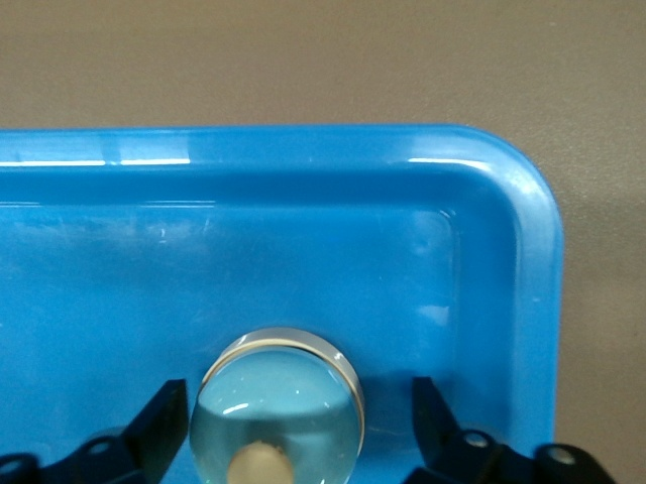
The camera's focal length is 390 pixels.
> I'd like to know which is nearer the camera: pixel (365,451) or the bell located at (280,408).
The bell located at (280,408)
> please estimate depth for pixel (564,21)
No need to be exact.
0.14 meters
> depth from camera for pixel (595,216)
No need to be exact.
0.14 meters
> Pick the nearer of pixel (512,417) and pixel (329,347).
Pixel (512,417)
